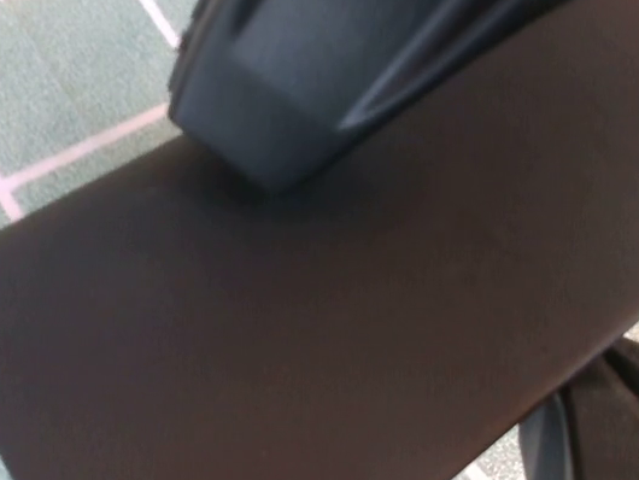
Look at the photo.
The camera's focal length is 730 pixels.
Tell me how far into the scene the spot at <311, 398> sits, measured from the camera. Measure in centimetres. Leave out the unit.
10.5

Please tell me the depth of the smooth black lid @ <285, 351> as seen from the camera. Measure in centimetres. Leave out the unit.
10.7

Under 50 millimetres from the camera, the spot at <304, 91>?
no

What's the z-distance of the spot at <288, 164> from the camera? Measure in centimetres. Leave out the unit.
9.3

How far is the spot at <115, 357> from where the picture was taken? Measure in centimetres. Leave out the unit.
10.6

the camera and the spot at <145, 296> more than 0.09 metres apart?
yes

